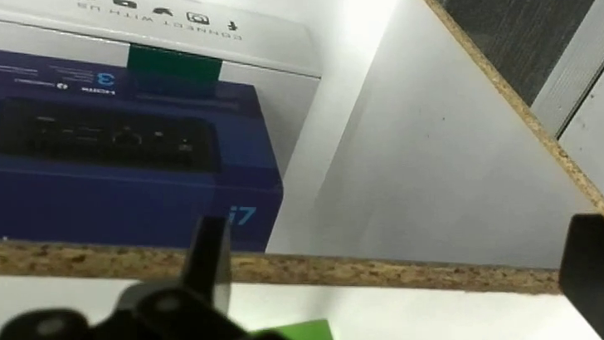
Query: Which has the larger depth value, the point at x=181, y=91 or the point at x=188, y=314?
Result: the point at x=181, y=91
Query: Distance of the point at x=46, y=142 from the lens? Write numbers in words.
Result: two hundred ninety millimetres
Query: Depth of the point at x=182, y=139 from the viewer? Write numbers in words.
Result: three hundred twenty-two millimetres
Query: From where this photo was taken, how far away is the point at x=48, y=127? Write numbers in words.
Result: two hundred ninety-nine millimetres
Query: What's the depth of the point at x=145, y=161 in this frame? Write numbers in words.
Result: three hundred millimetres
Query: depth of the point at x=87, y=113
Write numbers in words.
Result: three hundred sixteen millimetres
